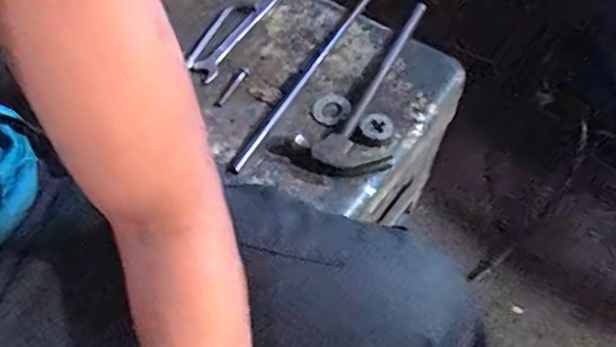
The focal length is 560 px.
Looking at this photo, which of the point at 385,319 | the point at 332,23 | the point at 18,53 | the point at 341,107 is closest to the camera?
the point at 18,53

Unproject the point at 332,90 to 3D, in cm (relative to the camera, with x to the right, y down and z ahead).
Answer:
(2.9, -9.8, 67.2)

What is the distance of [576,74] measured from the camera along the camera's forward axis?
124.9 centimetres

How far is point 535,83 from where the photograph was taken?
53.05 inches

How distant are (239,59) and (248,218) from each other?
1.110 feet

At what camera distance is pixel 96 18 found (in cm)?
25.0

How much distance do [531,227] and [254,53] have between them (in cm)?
61.0

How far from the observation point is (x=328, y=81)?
678mm

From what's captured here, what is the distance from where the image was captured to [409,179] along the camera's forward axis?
0.684 m

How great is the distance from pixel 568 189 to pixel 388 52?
20.72 inches

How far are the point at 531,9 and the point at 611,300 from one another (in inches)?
29.58

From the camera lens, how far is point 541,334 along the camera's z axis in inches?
35.43

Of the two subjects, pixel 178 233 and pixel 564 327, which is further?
pixel 564 327

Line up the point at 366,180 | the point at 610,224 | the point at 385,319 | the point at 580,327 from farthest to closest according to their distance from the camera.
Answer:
1. the point at 610,224
2. the point at 580,327
3. the point at 366,180
4. the point at 385,319

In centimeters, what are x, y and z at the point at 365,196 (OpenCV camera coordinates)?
(5.9, 2.4, 58.5)

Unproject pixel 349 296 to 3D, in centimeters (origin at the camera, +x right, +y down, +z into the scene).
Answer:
(2.9, 8.6, 39.3)

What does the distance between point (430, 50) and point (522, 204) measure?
1.493 ft

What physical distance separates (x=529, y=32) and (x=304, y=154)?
40.22 inches

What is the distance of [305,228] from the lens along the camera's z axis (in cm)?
41.7

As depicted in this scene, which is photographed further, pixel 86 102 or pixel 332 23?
pixel 332 23

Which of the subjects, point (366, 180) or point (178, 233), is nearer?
point (178, 233)

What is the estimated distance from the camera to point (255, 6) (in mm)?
758

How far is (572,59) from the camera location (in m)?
1.275
